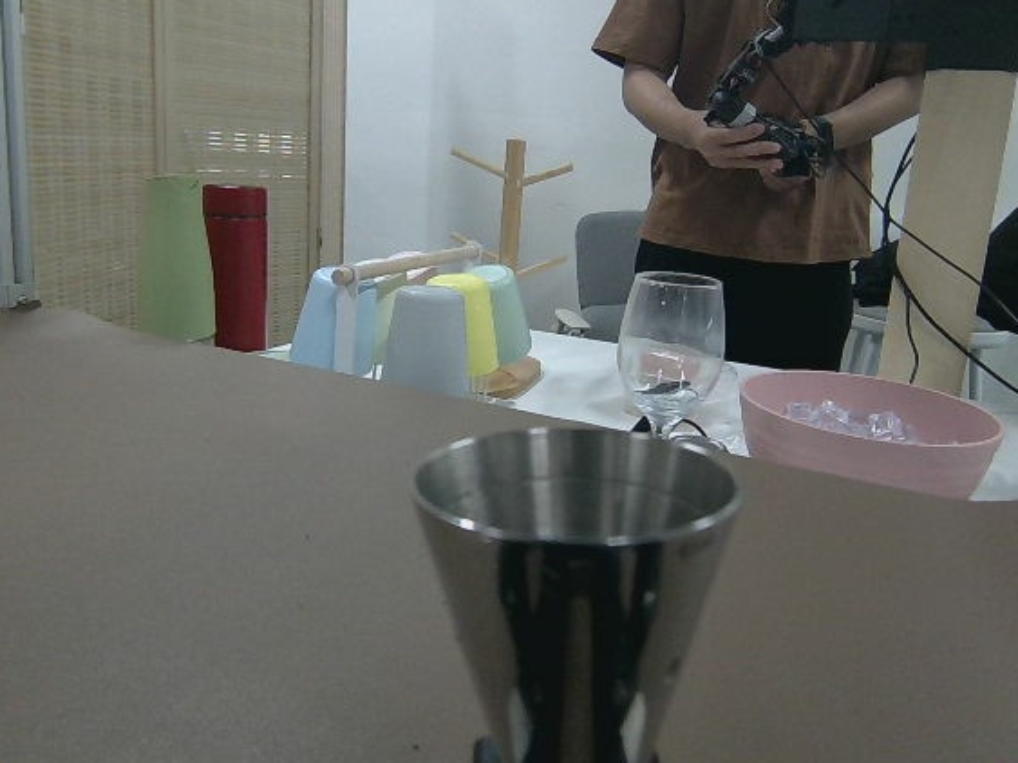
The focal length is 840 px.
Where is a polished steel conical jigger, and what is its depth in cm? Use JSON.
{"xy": [608, 577], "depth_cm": 10.2}
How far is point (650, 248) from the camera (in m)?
1.462
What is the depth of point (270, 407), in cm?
55.3
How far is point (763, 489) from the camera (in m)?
0.468
